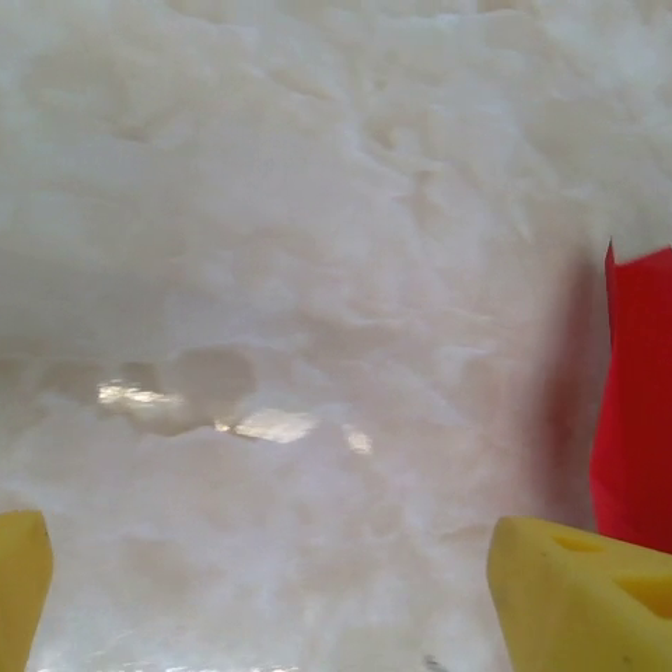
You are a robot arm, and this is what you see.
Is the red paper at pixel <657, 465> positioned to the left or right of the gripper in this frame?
right
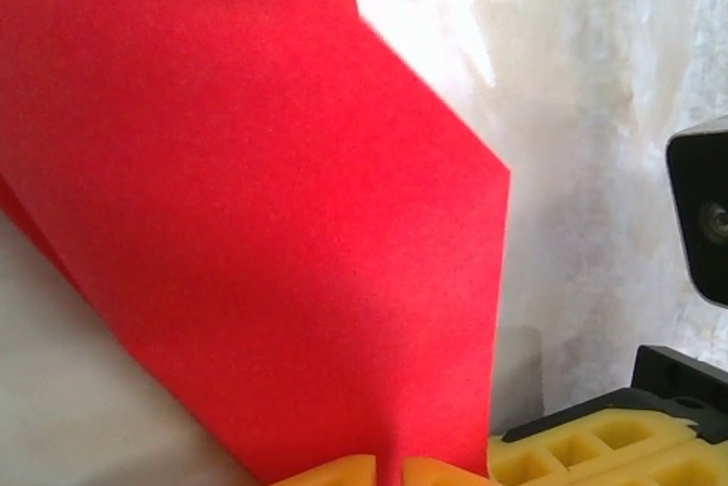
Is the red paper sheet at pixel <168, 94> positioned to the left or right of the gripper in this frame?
left
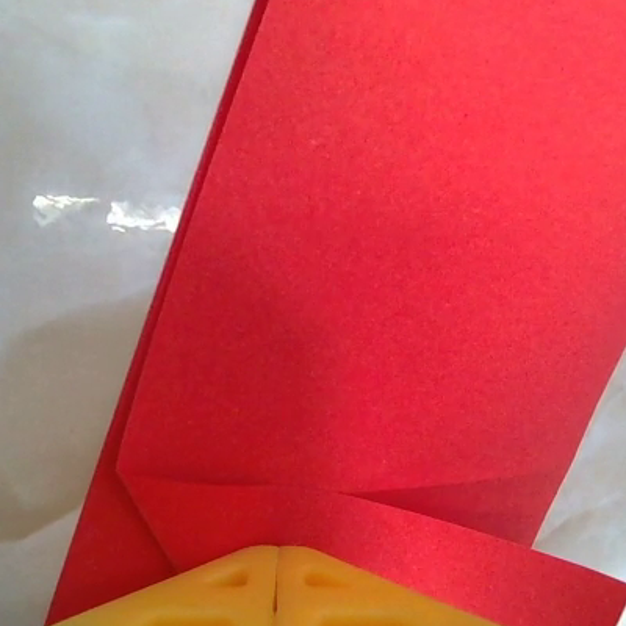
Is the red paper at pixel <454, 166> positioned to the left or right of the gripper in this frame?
right
